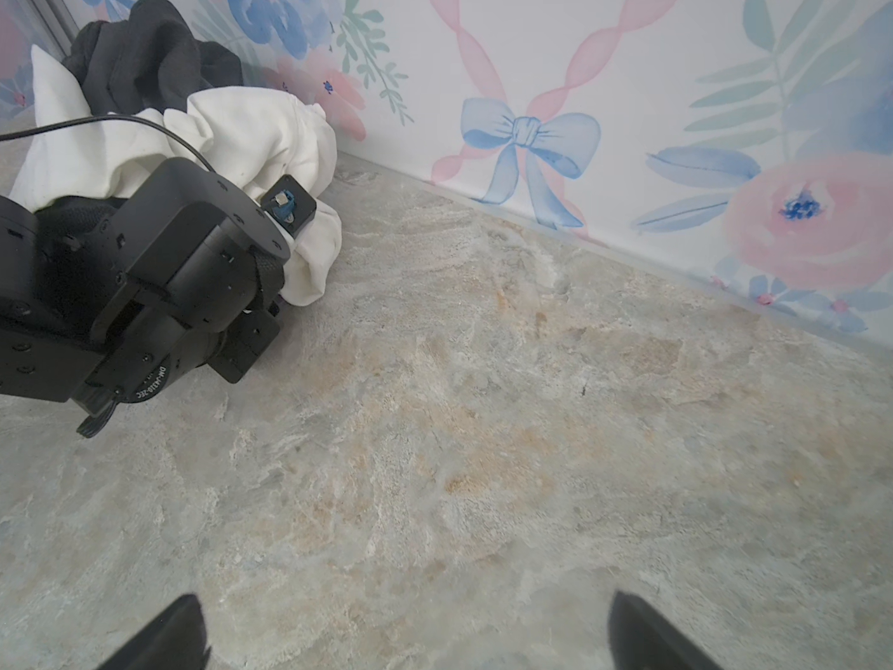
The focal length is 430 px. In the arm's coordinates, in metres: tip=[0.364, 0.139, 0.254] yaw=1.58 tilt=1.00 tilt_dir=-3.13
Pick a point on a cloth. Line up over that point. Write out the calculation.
Cloth: pixel (260, 136)
Where the gripper would land: (402, 631)
Error right in the image: about -0.117 m
Error up in the image: about 0.328 m
Image right, in the arm's axes = (cos(yaw), sin(yaw)) = (cos(1.58), sin(1.58)) = (-0.009, 1.000)
Image up, in the arm's axes = (-sin(yaw), cos(yaw)) = (-1.000, -0.009)
Move = error right * image right + error up * image up = -0.117 * (-0.009, 1.000) + 0.328 * (-1.000, -0.009) = (-0.327, -0.120) m
Target = tip + move = (0.364, 0.139) + (-0.327, -0.120) = (0.037, 0.019) m
Distance to move = sqrt((-0.327)^2 + (-0.120)^2) = 0.348 m
Already lined up (within 0.02 m)? 0.348 >= 0.02, so no
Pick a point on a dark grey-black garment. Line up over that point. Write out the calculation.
Dark grey-black garment: pixel (138, 62)
Where the gripper would land: (402, 631)
Error right in the image: about -0.210 m
Error up in the image: about 0.365 m
Image right, in the arm's axes = (cos(yaw), sin(yaw)) = (cos(1.58), sin(1.58)) = (-0.009, 1.000)
Image up, in the arm's axes = (-sin(yaw), cos(yaw)) = (-1.000, -0.009)
Move = error right * image right + error up * image up = -0.210 * (-0.009, 1.000) + 0.365 * (-1.000, -0.009) = (-0.363, -0.213) m
Target = tip + move = (0.364, 0.139) + (-0.363, -0.213) = (0.001, -0.074) m
Distance to move = sqrt((-0.363)^2 + (-0.213)^2) = 0.421 m
Already lined up (within 0.02 m)? 0.421 >= 0.02, so no
